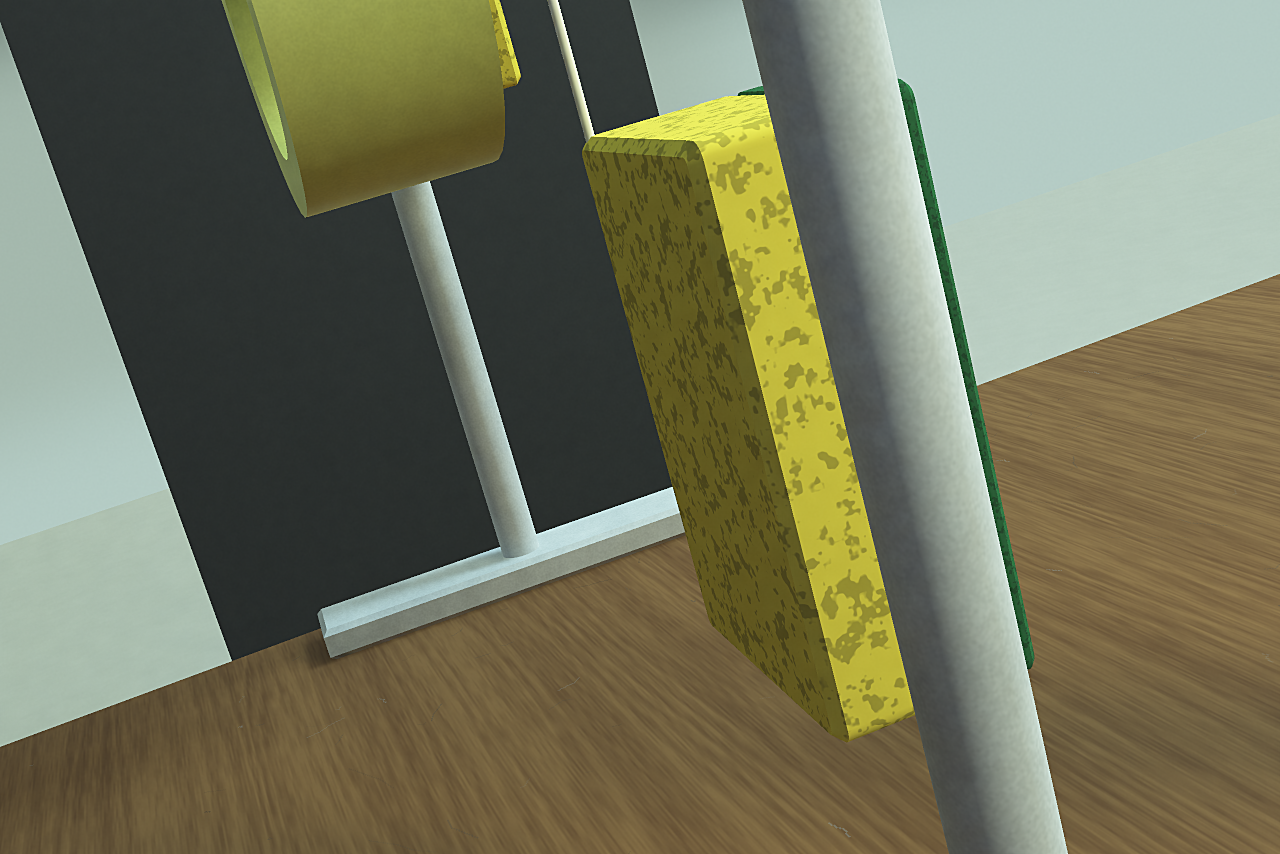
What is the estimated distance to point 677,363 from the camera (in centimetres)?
27.2

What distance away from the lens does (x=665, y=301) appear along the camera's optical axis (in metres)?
0.266

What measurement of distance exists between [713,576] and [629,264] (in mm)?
62

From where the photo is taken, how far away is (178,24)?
1271mm

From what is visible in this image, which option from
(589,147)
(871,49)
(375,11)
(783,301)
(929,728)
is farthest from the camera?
(375,11)

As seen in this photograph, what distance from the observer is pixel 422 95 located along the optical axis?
1.126 ft

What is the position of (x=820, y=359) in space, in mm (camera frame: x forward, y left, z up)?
(240, -28, 10)

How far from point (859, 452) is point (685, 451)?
10.6cm

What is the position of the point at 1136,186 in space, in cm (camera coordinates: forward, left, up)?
(470.6, -148.7, 72.0)

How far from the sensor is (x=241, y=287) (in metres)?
1.321

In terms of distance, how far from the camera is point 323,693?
54.7cm

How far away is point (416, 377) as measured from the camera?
4.534 ft

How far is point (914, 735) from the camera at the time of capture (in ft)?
1.339

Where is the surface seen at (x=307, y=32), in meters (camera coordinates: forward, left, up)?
(0.326, 0.069, 0.082)

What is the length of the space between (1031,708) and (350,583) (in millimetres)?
1246

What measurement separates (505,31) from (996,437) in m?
0.256

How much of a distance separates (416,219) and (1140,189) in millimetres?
4418

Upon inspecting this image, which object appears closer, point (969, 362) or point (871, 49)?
point (871, 49)

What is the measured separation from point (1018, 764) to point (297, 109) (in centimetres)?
21.6

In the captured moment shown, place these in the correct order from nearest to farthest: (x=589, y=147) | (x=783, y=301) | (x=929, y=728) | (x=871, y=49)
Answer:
(x=871, y=49), (x=929, y=728), (x=783, y=301), (x=589, y=147)

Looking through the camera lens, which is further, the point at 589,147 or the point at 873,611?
the point at 589,147

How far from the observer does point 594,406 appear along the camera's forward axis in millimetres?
1440
